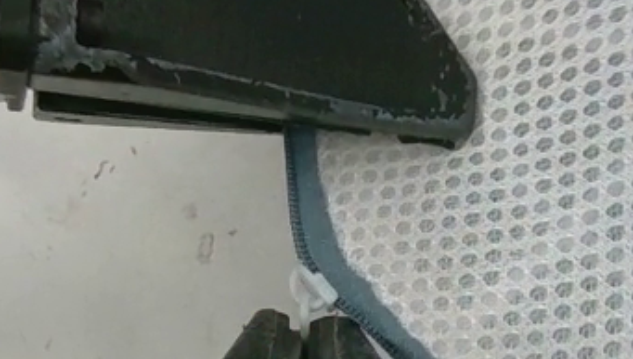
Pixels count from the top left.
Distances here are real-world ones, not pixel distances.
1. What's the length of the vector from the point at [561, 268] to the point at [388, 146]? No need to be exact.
~0.04 m
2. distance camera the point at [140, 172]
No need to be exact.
Close to 0.32 m.
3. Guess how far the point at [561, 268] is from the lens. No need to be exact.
Somewhere near 0.12 m.
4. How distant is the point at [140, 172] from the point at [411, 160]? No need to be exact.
Somewhere around 0.20 m.
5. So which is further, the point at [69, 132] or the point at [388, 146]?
My answer is the point at [69, 132].
